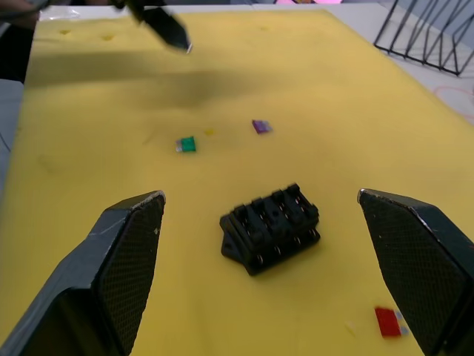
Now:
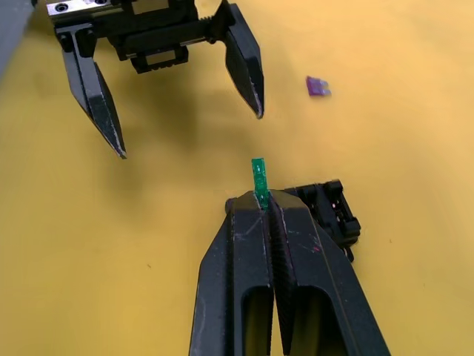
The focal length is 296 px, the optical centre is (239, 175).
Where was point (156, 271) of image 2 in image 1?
[182, 278]
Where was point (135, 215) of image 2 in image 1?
hidden
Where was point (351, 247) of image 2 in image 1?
[316, 229]
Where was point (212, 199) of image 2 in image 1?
[208, 219]
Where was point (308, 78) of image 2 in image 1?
[253, 121]
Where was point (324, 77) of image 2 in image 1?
[264, 119]
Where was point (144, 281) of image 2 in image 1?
[175, 288]
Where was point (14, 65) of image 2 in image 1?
[17, 153]
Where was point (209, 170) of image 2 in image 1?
[200, 199]
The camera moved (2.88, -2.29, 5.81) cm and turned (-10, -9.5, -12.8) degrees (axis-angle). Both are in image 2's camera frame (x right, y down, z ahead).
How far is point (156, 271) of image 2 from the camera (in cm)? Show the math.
Same point in image 1: (182, 278)
Lens distortion: small
Corrected for the turn = (182, 278) rotated by (10, 9.5, 12.8) degrees = (218, 213)
Parallax in x = 218 − 156 = 62 px
Pixels from centre = 218 − 239 = -21 px
Depth = (focal length × move right − pixels from centre × move ahead) ÷ parallax = (296 × 2.88 − (-21) × 5.81) ÷ 62 = (852.48 − (-122.01)) ÷ 62 = 974.49 ÷ 62 = 15.7 cm
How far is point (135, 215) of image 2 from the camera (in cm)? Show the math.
Same point in image 1: hidden, so can't triangulate
Depth by eye ≈ 16.9 cm
